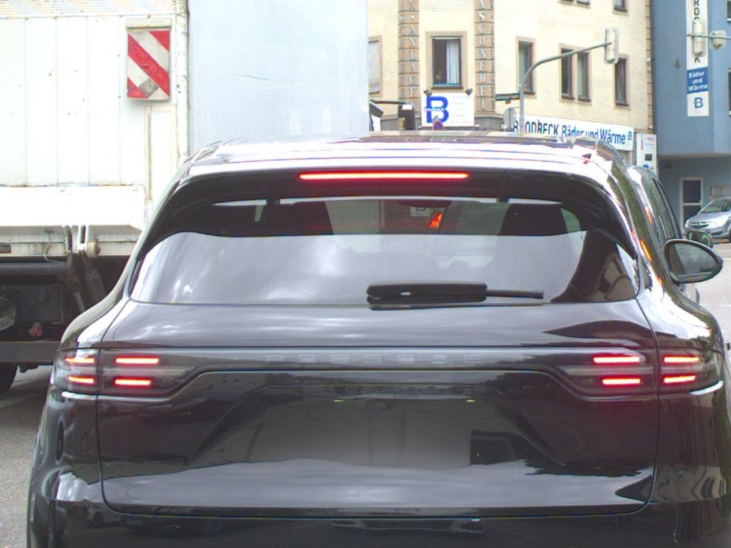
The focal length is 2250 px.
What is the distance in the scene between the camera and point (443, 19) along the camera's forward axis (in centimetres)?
6880

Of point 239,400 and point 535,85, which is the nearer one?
point 239,400

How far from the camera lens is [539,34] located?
7055 cm

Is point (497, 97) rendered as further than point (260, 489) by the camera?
Yes

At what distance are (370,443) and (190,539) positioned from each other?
517 millimetres

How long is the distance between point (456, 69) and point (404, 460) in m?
69.0

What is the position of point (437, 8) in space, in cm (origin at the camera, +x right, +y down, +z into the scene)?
(222, -807, 6873)

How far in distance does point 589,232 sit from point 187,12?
7817 mm

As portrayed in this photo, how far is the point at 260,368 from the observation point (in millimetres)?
5797

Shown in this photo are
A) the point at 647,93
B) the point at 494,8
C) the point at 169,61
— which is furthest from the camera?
the point at 647,93

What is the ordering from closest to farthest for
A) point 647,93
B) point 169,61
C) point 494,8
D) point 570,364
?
1. point 570,364
2. point 169,61
3. point 494,8
4. point 647,93

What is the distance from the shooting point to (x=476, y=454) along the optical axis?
552 centimetres

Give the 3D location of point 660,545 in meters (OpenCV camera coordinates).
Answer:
(0.72, 0.66, 5.50)

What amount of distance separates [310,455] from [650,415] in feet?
2.75

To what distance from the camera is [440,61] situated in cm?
6879

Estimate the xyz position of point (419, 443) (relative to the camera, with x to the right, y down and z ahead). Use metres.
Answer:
(0.13, 0.42, 5.62)

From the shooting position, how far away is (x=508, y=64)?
226 feet

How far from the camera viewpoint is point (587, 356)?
565 cm

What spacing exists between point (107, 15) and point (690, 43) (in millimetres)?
66365

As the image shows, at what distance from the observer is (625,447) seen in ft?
18.4

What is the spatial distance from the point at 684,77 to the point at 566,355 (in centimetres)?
7372

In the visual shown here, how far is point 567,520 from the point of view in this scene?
553cm
